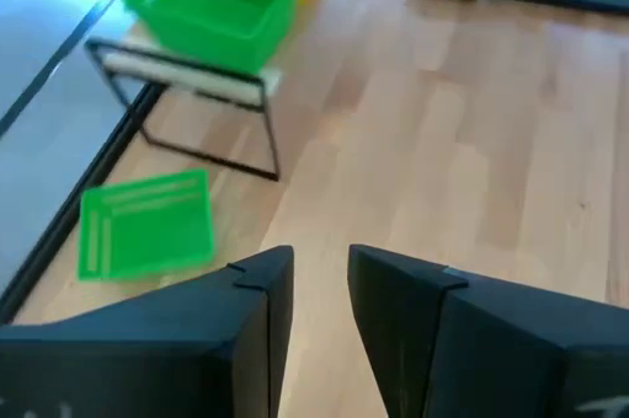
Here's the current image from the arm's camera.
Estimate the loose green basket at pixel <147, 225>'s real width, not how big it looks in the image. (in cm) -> 15.6 cm
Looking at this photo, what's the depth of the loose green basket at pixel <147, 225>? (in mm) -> 512 mm
